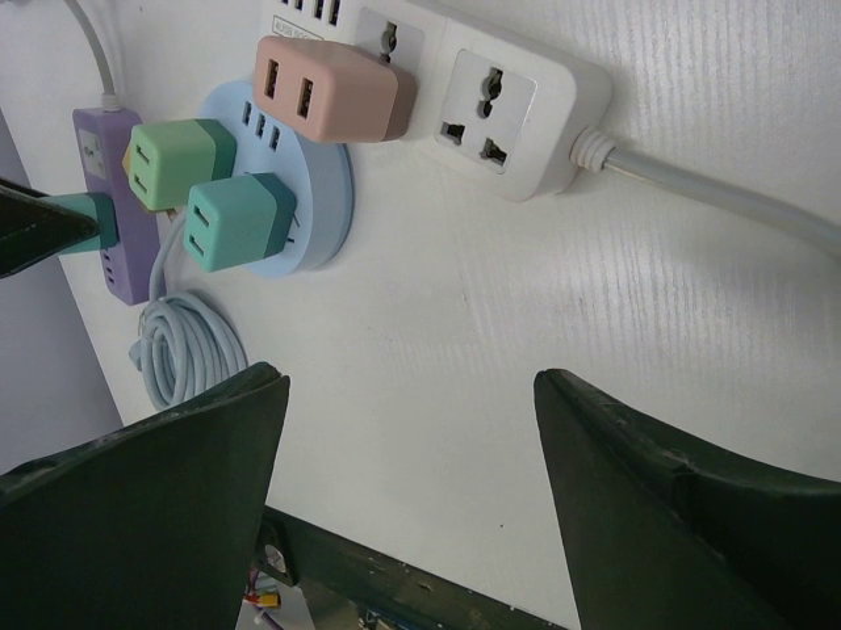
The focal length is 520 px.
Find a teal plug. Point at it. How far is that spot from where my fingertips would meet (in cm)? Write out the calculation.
Where the fingertips would meet: pixel (408, 375), depth: about 14.9 cm
Teal plug: pixel (241, 215), depth: about 23.7 cm
Ahead = object depth - fingertip depth = 23.7 - 14.9 = 8.8 cm
Right of the fingertips: about -7.9 cm
Down from the fingertips: about -6.2 cm
Straight-line distance = sqrt(ahead^2 + right^2 + down^2) = sqrt(8.8^2 + (-7.9)^2 + (-6.2)^2) = 13.4 cm
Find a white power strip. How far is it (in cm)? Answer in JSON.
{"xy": [506, 101], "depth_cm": 17.4}
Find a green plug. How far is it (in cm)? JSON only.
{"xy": [88, 204], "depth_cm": 38.7}
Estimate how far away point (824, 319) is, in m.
0.163
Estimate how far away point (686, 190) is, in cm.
17.2
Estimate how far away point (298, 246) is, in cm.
27.1
